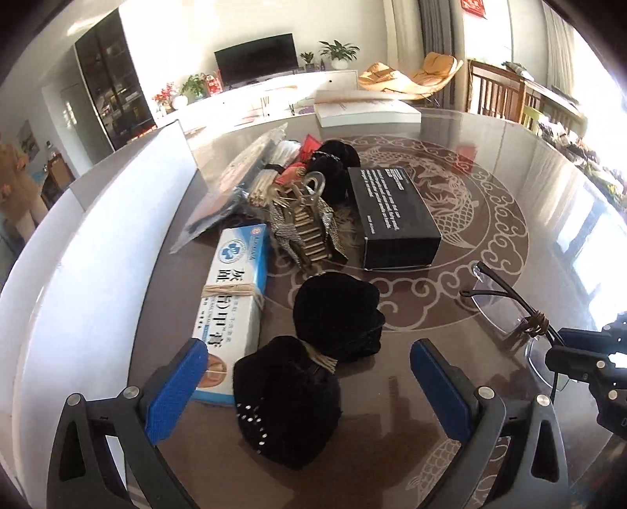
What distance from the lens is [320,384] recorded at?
106 mm

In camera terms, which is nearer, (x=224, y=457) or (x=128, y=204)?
(x=224, y=457)

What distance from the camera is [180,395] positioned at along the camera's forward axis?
78 millimetres

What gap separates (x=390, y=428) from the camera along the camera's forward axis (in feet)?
0.35

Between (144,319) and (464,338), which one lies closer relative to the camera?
(464,338)

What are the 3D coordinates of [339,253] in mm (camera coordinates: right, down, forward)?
(24, -13, 181)

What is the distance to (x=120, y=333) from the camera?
6.23 inches

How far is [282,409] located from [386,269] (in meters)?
0.12

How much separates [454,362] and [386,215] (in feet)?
0.36

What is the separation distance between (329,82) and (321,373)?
10.078 feet

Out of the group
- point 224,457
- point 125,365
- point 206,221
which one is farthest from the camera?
point 206,221

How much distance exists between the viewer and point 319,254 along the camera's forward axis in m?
0.18

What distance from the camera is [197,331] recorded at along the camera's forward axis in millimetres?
140

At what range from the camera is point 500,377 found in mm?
108

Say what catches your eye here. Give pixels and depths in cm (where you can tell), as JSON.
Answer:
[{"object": "black box", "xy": [392, 212], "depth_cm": 16.3}, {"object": "glasses", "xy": [506, 309]}, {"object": "blue-white carton", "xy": [235, 298], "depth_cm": 15.1}, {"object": "white board", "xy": [98, 243], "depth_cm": 14.6}, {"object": "rhinestone hair clip", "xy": [306, 223], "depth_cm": 18.1}]

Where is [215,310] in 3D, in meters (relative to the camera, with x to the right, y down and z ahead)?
(-0.059, 0.026, 0.147)

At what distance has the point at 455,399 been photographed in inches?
2.53

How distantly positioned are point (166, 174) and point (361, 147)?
10.93 inches
